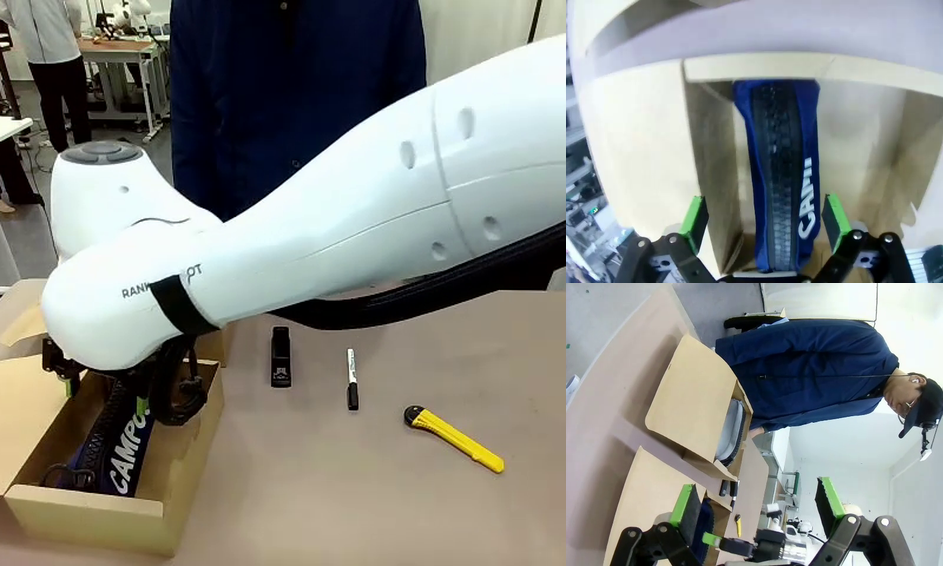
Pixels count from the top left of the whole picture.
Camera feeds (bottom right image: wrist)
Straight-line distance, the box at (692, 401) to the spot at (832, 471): 392.1 cm.
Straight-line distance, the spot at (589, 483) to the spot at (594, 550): 12.1 cm.
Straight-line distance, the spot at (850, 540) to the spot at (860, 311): 373.1 cm.
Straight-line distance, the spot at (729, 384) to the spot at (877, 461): 410.4 cm.
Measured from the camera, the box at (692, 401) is 42.0 cm away.
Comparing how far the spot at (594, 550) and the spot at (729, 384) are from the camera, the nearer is the spot at (594, 550).
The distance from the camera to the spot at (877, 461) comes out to 370.1 cm.
